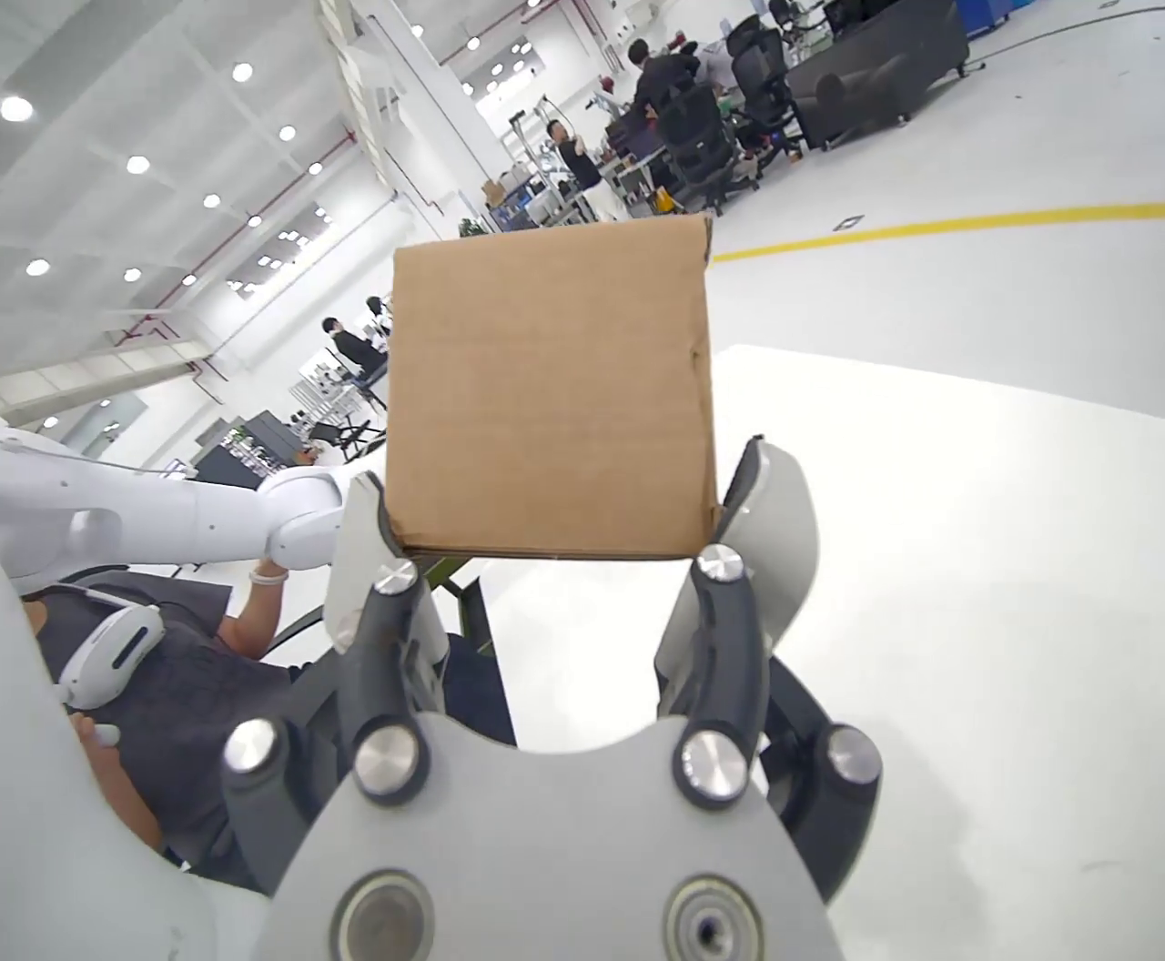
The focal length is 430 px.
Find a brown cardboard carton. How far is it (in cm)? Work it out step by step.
Position in the image: (549, 390)
Edge pixels: (544, 231), (553, 557)
Size in the image = √((553 - 544)² + (557 - 231)²) = 326 px
True size ≈ 7.9 cm
Depth = focal length × true size / size in the image = 430 × 7.9 / 326 = 10.4 cm
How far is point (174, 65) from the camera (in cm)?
346.6
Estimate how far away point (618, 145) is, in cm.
382.5
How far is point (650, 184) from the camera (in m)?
3.904
